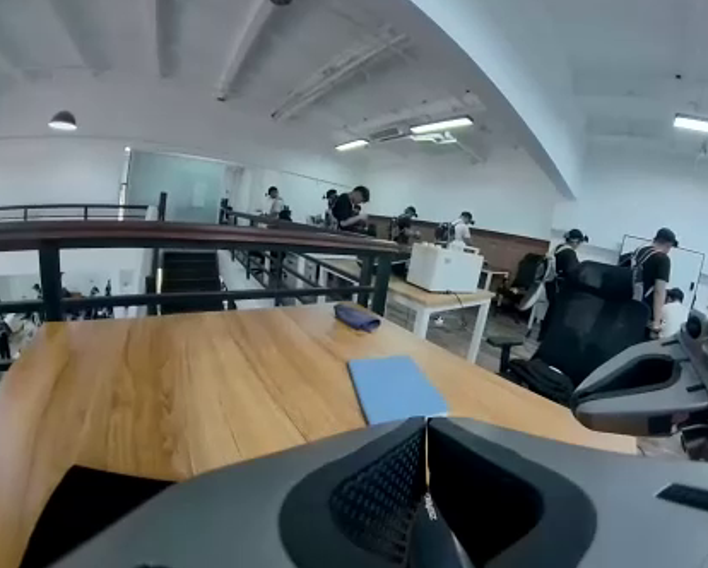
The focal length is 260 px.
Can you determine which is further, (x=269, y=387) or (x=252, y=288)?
(x=252, y=288)

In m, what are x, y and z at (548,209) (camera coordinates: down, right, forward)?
(-1.240, 3.015, 3.284)

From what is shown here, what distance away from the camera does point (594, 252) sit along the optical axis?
269.1 cm

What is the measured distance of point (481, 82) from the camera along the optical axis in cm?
125.7

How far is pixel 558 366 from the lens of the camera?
101.4 centimetres

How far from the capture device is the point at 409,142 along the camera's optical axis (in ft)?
17.349

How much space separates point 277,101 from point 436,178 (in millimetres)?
3693

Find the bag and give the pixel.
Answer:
(79, 515)

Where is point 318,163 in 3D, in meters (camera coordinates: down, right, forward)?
(-2.776, -0.885, 5.847)

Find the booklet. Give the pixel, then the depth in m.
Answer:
(394, 389), 0.473 m

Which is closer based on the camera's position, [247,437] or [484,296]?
[247,437]

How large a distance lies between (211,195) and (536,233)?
6.251 metres

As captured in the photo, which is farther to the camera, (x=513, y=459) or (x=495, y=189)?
(x=495, y=189)

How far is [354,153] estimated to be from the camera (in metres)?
6.067

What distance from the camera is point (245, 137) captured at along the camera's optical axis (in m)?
5.122

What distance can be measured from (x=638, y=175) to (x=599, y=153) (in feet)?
2.242

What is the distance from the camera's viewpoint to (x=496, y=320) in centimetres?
350.4

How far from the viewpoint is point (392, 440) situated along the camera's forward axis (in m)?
0.087

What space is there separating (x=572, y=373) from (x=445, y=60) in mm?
1864
